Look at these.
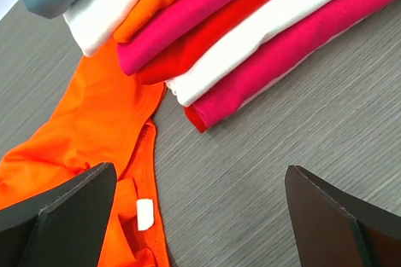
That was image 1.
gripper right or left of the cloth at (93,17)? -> Right.
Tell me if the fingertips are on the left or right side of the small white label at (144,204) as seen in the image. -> Right.
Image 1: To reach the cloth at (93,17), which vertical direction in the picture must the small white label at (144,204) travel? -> Up.
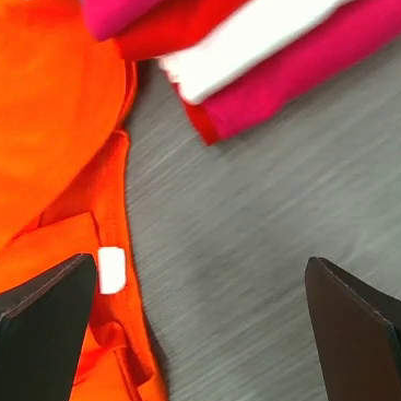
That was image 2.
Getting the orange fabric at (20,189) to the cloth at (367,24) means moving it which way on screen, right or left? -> Right.
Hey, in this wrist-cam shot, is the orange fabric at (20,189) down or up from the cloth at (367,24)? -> Down.
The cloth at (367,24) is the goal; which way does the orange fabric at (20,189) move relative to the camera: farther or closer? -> Closer.
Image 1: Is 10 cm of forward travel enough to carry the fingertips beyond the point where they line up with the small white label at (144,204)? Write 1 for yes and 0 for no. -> 1
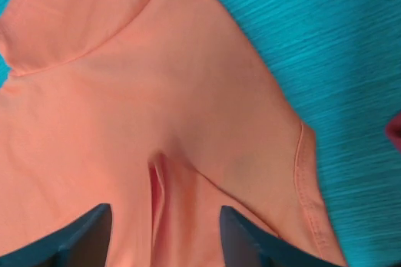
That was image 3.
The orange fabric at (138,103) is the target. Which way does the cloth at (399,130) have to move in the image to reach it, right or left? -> Left.
